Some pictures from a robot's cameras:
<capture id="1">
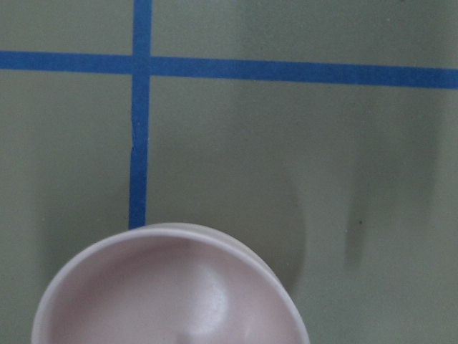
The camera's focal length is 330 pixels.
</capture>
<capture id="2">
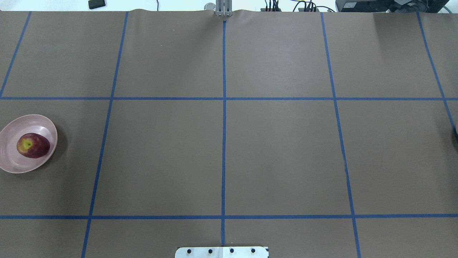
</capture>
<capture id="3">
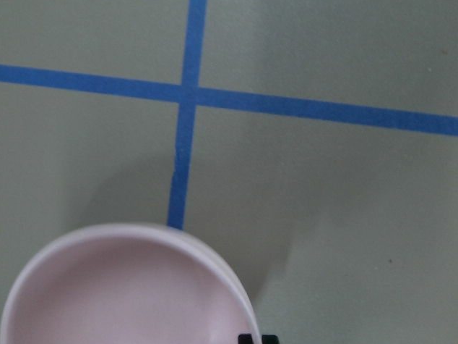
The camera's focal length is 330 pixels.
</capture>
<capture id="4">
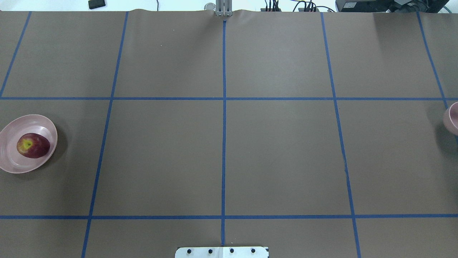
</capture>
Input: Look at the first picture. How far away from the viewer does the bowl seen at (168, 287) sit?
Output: 19.5 cm.
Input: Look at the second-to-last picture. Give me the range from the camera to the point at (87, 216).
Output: 21.0 cm.
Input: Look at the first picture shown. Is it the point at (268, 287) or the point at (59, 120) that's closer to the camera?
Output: The point at (268, 287).
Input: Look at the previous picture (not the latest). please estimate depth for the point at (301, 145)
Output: 19.2 cm.
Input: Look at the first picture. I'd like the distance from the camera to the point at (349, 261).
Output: 19.0 cm.
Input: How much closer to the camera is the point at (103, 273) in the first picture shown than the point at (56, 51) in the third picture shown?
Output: 3.4 cm.
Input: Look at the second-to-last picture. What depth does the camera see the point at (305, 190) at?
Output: 19.5 cm.
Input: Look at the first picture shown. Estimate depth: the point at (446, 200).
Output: 18.1 cm.
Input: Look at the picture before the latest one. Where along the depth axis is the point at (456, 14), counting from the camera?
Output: 17.6 cm.
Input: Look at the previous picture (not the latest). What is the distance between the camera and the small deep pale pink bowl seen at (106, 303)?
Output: 18.9 cm.
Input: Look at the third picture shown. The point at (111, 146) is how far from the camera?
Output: 20.3 cm.
